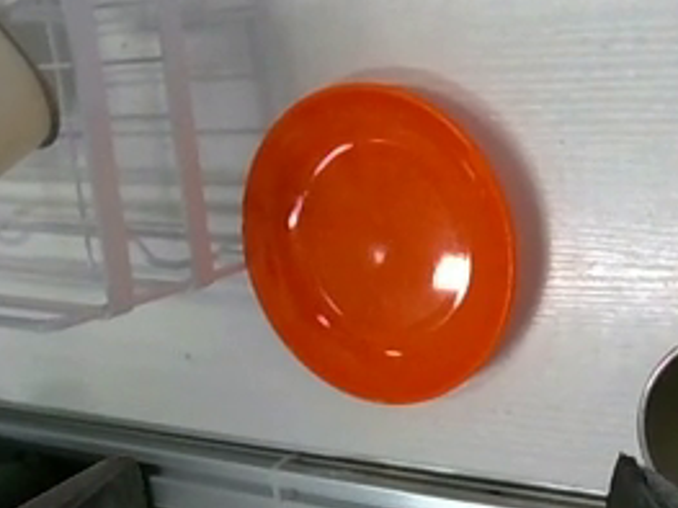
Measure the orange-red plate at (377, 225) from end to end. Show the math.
True span ≈ 14.8 cm
Opposite edges: (381, 86), (381, 400)
Span in pixels = 400 - 86 = 314 px
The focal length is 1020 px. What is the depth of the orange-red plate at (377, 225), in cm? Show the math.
Distance from the camera = focal length × true span / span in pixels = 1020 × 14.8 / 314 = 48.1 cm
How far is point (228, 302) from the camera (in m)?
0.553
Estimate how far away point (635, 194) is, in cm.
41.6
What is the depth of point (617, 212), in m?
0.422
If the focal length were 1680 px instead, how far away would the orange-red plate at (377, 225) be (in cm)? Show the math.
Distance from the camera = focal length × true span / span in pixels = 1680 × 14.8 / 314 = 79.2 cm
